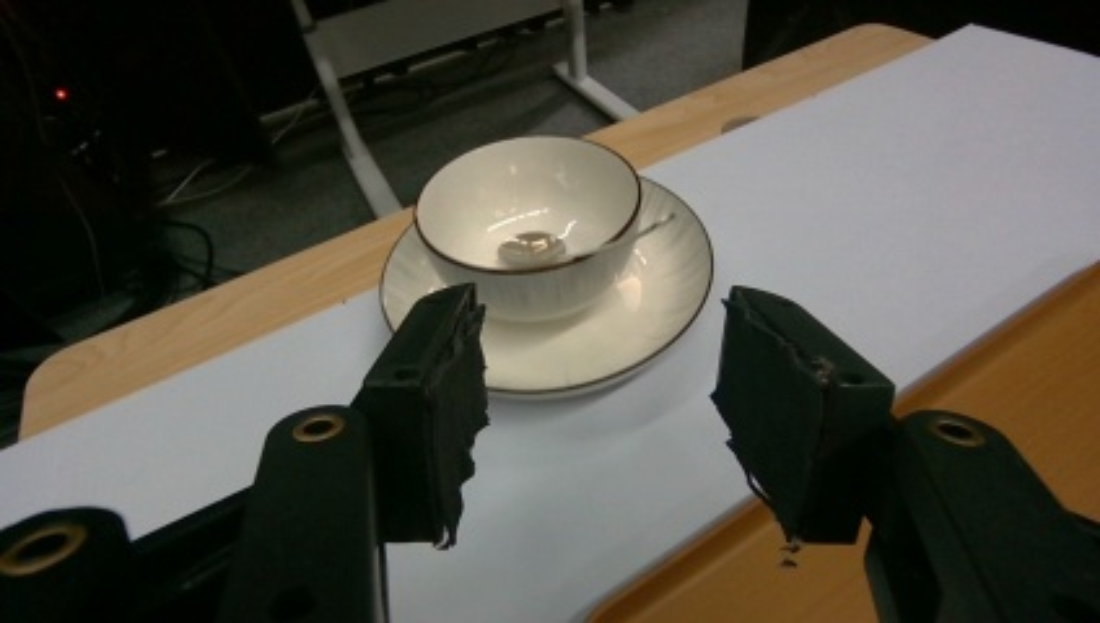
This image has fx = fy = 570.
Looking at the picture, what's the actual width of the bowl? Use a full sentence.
To grasp the bowl, the gripper must open about 10.5 cm.
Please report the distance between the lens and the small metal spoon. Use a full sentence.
In this image, the depth of the small metal spoon is roughly 31.7 cm.
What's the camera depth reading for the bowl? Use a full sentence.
As far as I can tell, the bowl is 32.3 cm from the camera.
